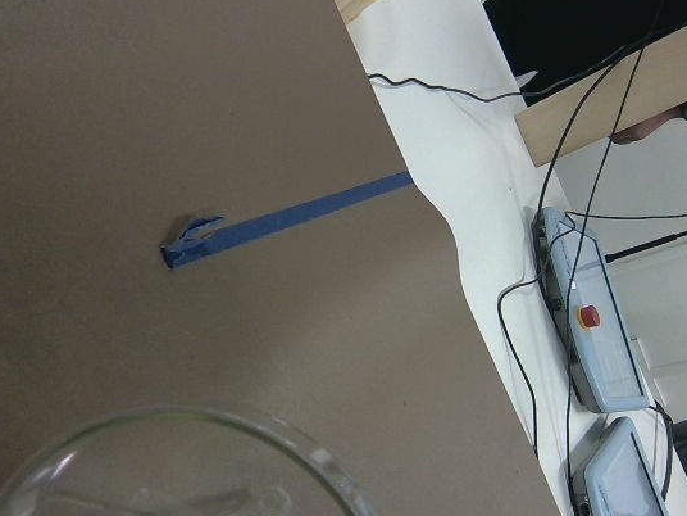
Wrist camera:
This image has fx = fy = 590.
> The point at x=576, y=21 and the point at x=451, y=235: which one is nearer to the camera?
point at x=451, y=235
